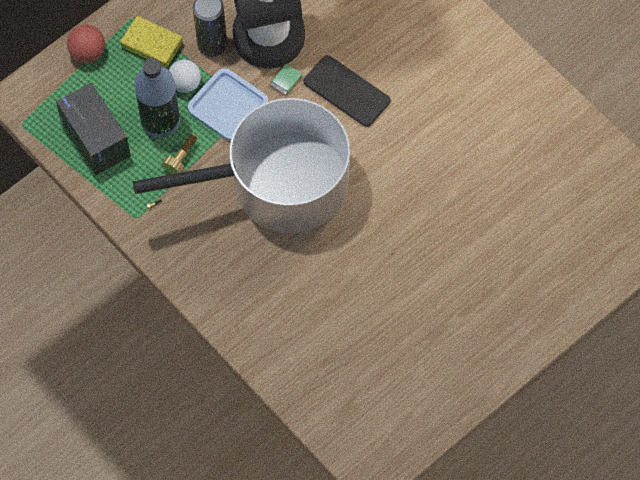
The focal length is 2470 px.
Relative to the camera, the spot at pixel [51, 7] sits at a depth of four hundred seventy-eight centimetres.
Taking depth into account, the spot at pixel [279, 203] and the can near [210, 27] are thirty-six centimetres apart.
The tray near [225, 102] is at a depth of four hundred twenty-eight centimetres.
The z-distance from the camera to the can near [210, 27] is four hundred twenty-three centimetres.
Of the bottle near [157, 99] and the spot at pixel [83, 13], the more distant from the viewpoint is the spot at pixel [83, 13].
